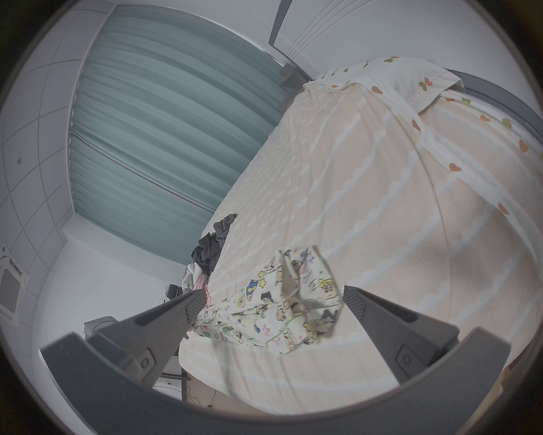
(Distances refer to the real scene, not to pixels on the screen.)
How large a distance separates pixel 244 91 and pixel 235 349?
174.7 centimetres

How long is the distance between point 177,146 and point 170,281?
230.8 cm

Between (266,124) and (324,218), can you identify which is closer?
(324,218)

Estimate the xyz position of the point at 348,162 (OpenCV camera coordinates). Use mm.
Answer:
(154, -110, 261)

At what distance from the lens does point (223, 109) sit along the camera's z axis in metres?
1.12

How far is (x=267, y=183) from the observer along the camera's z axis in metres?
0.68

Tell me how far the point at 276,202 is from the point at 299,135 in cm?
24.9

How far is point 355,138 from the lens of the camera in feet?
0.79

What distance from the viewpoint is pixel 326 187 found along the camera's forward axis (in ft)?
1.03

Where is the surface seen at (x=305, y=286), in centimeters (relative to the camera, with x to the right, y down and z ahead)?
(6.8, 13.2, 26.4)

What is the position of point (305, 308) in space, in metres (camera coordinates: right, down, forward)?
(0.064, 0.167, 0.238)

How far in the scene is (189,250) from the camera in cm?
227.9

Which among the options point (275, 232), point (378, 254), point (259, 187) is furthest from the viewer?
point (259, 187)

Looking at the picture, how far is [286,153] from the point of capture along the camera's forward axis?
2.004 ft

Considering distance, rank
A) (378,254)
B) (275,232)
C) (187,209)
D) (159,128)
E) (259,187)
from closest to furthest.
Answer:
(378,254)
(275,232)
(259,187)
(159,128)
(187,209)

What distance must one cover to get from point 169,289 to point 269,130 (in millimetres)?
2897

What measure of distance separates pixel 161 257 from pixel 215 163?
2171mm

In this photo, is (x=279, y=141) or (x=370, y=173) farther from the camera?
(x=279, y=141)

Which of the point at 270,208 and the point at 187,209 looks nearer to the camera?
the point at 270,208

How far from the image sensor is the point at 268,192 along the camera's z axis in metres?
0.63

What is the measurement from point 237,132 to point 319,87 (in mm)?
1076

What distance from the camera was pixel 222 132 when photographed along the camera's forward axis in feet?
4.14

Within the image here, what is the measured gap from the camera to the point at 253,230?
591 mm
